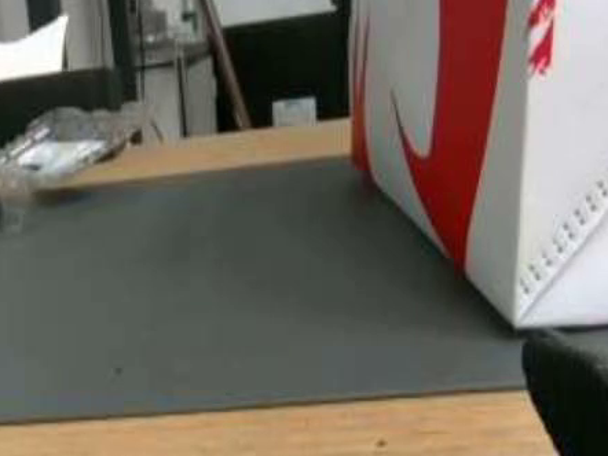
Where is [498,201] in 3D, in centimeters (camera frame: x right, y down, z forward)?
(6.9, -0.6, 26.0)

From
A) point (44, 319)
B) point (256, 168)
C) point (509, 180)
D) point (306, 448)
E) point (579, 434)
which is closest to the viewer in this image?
point (579, 434)

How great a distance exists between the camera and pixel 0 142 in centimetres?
71.5

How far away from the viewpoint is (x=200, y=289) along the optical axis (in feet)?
1.07

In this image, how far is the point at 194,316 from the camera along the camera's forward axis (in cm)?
29.9

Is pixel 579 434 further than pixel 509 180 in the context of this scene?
No

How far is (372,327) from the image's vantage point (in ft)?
0.90

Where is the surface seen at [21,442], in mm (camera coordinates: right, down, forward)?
(-98, 56, 215)

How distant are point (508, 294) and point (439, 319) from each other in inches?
1.20

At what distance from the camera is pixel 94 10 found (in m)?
1.38

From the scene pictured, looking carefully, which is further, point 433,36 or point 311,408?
point 433,36

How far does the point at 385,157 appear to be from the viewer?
0.40m

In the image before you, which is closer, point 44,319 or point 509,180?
point 509,180

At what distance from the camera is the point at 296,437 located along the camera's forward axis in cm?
20.8

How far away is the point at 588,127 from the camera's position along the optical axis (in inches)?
9.44

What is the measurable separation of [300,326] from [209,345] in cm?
3.9

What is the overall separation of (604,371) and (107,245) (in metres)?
0.34

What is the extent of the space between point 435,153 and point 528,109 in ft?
0.28

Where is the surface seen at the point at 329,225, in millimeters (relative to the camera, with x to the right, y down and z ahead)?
(13, 0, 404)

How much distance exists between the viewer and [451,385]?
0.23m

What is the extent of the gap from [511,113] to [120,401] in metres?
0.16

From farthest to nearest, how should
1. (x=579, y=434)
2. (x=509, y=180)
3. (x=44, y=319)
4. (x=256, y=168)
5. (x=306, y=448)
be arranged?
(x=256, y=168), (x=44, y=319), (x=509, y=180), (x=306, y=448), (x=579, y=434)

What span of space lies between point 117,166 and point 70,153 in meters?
0.12
